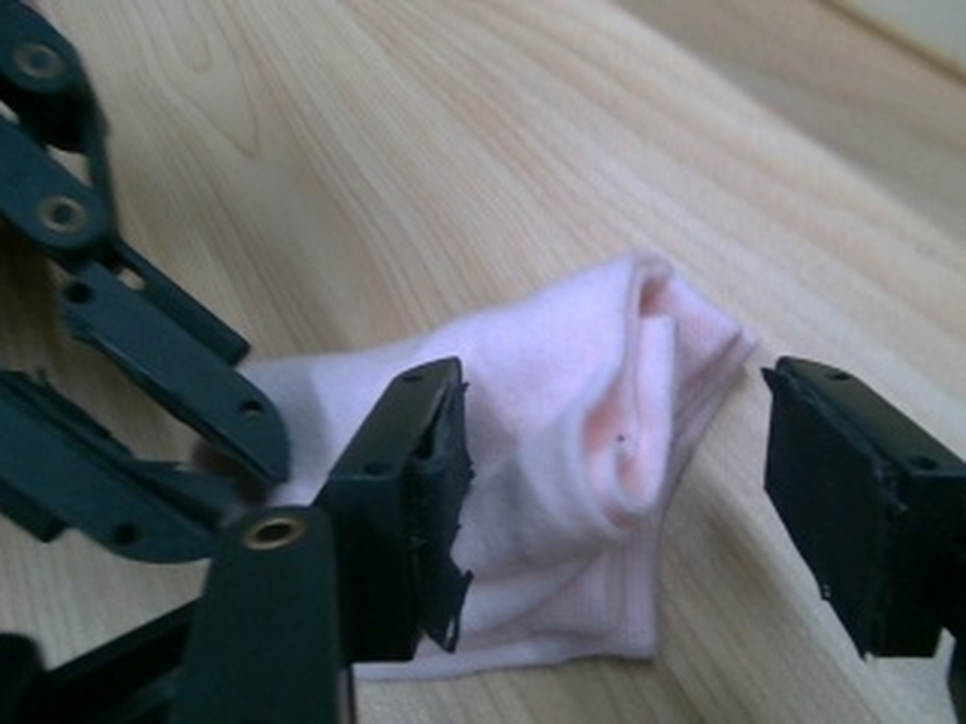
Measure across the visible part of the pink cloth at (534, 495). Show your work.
Physical size ≈ 5.9 cm
Opposite edges: (481, 314), (581, 656)
Size in the image = √((581 − 481)² + (656 − 314)²) = 356 px
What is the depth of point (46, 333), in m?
0.158
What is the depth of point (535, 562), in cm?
9.5
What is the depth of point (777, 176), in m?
0.157
